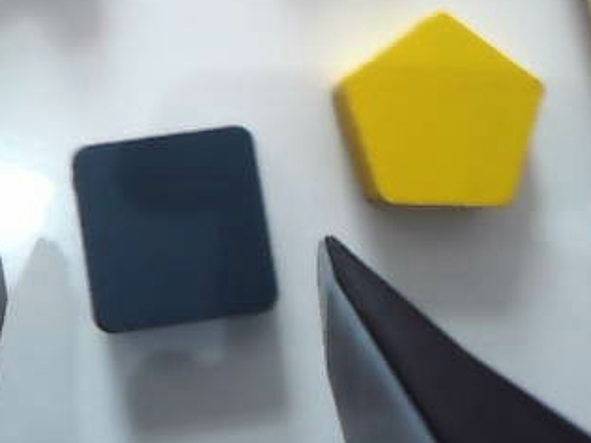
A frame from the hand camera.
The cube near 174,227 stays put; if you carried the yellow pentagon block near 436,113 there, would you move it right or left across the image? Answer in JSON.
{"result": "left"}
Toward the cube near 174,227 in the image: is the yellow pentagon block near 436,113 moved up or down? Answer in JSON.
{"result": "down"}
With fingers that open to 2 inches, is the cube near 174,227 too wide for the gripper to close around it? Answer in JSON.
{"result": false}
Is the width of the yellow pentagon block near 436,113 shorter than 0.8 inches? Answer in JSON.
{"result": false}
